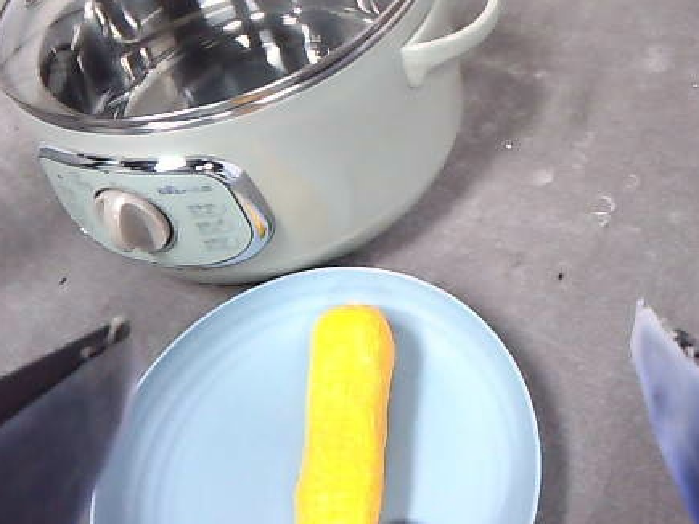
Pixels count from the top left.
Which is nearer to the fingertips of the gripper, the plate at <227, 462> or the corn at <344, 434>?
the corn
How far away is the steamer at <333, 147> from the hand's fingertips?
220 mm
